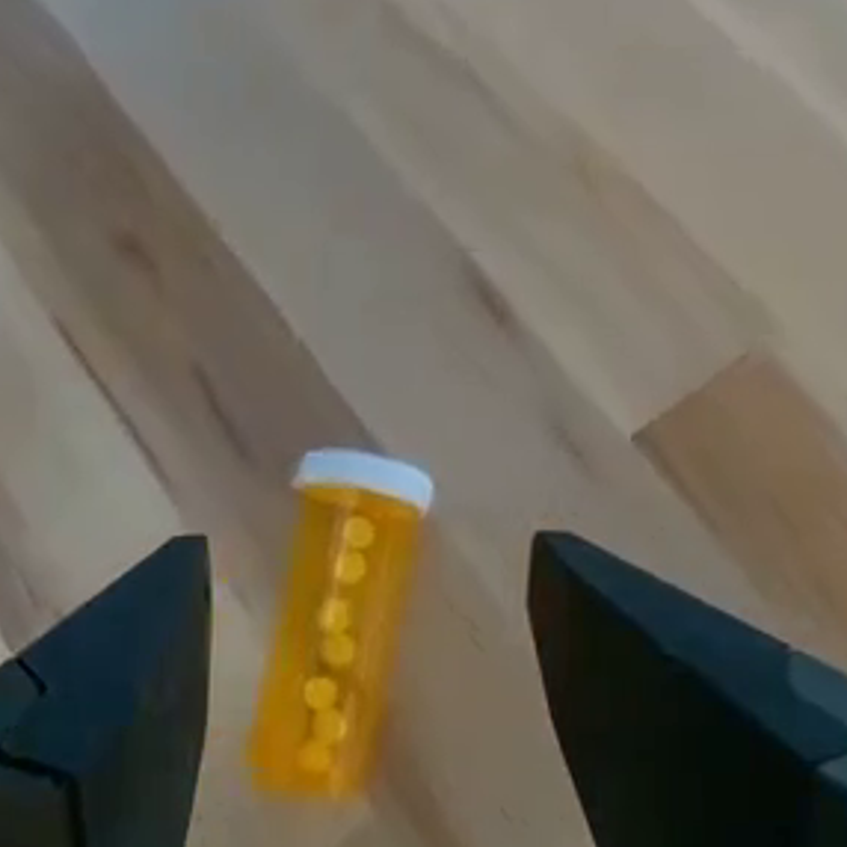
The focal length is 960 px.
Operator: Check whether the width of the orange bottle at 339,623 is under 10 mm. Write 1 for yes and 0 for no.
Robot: 0
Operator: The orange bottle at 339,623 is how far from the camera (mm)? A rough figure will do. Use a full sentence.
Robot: Judging by eye, the orange bottle at 339,623 is 187 mm from the camera.
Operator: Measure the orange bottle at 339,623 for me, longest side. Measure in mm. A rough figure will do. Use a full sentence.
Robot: A ruler laid along the orange bottle at 339,623 would read about 68 mm.
